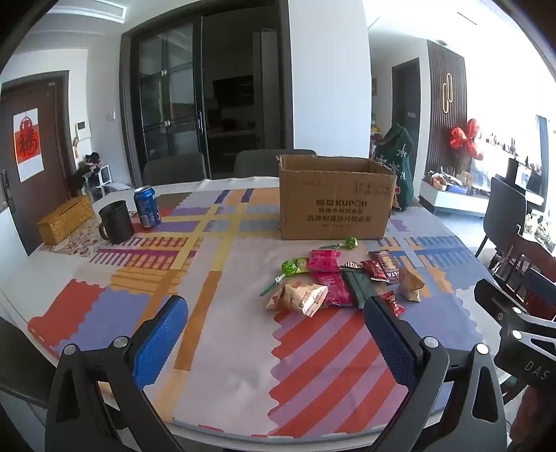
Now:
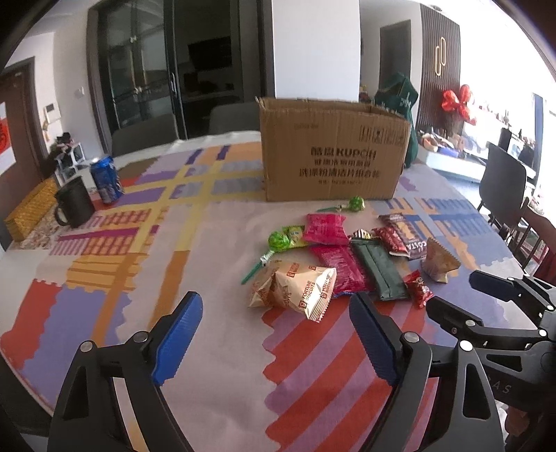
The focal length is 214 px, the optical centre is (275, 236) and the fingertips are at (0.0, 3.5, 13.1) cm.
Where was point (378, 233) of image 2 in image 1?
[364, 264]
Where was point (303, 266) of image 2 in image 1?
[304, 283]
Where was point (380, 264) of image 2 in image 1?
[362, 286]
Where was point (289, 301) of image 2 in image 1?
[293, 303]
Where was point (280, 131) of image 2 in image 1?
[293, 187]
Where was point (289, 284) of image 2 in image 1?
[293, 292]
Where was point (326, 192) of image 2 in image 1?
[327, 233]
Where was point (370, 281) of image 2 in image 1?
[352, 297]
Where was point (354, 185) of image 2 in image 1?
[350, 228]
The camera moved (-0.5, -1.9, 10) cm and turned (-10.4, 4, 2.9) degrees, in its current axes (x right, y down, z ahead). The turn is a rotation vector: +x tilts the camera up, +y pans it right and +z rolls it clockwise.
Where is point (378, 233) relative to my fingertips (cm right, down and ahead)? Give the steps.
In image 1: (364, 264)
Lens distortion: small
With the camera's turn undone = (364, 264) rotated by (10.4, -4, -2.9) degrees = (347, 221)
Shift in x = 347 - 378 = -31 px
Pixels from centre = 347 - 275 = 72 px
Depth = (focal length * move right - pixels from centre * move ahead) / shift = (214 * (-0.5) - 72 * 10) / (-31) = (-107 - 720) / (-31) = -827 / (-31) = 26.7 cm
Right of the camera ~ 14.0 cm
Down from the camera ~ -0.4 cm
Offset = (right, down, depth) - fingertips = (14.0, -0.4, 26.7) - (0.0, 3.5, 13.1) = (14.0, -3.9, 13.6) cm
Between the fingers? no
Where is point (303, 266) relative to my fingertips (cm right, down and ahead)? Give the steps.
In image 1: (304, 283)
Lens distortion: small
With the camera's turn undone = (304, 283) rotated by (10.4, -4, -2.9) degrees = (290, 242)
Shift in y = 242 - 266 = -24 px
Pixels from centre = 242 - 236 = 6 px
Depth = (focal length * move down - pixels from centre * move ahead) / shift = (214 * (-1.9) - 6 * 10) / (-24) = (-406.6 - 60) / (-24) = -466.6 / (-24) = 19.4 cm
Right of the camera = (x - centre x) * depth / focal length = (303 - 275) * 19.4 / 214 = 2.5 cm
Down from the camera = (y - centre y) * depth / focal length = (266 - 236) * 19.4 / 214 = 2.7 cm
Offset = (right, down, depth) - fingertips = (2.5, 2.7, 19.4) - (0.0, 3.5, 13.1) = (2.5, -0.8, 6.3) cm
Between the fingers? no
